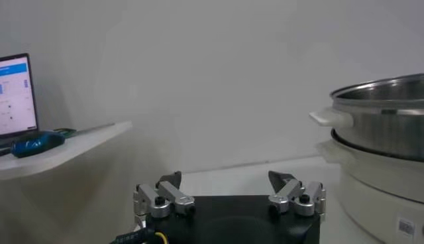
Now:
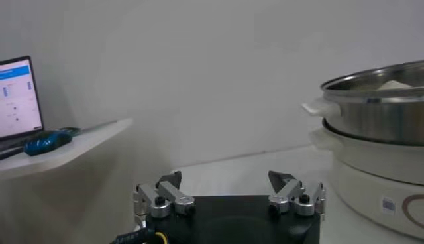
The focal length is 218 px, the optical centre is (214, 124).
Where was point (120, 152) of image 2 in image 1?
[117, 156]
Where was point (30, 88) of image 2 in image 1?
[26, 86]
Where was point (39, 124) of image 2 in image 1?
[33, 124]
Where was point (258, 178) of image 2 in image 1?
[259, 189]
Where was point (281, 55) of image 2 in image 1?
[287, 61]
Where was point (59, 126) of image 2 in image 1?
[54, 126]
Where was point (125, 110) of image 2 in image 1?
[124, 112]
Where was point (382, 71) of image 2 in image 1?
[397, 81]
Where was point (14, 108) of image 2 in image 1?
[9, 106]
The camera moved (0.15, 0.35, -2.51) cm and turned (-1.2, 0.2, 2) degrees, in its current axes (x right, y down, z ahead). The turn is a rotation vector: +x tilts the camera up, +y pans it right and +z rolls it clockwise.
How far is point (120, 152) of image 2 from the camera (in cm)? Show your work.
In image 1: (117, 156)
Lens distortion: small
With the camera's turn undone = (117, 156) rotated by (1.2, -0.2, -2) degrees = (117, 155)
Shift in x = 117 - 120 = -3 px, too small to triangulate
Depth by eye: about 76.8 cm
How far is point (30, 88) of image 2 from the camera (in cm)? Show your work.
In image 1: (26, 86)
Lens distortion: small
With the camera's turn undone = (26, 86) rotated by (1.2, -0.2, -2) degrees = (23, 88)
Shift in x = 23 - 30 = -7 px, too small to triangulate
Depth by eye: about 63.2 cm
